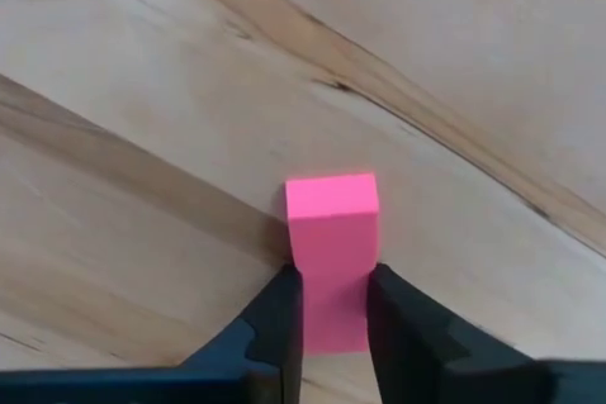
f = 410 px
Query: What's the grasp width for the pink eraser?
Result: 18 millimetres
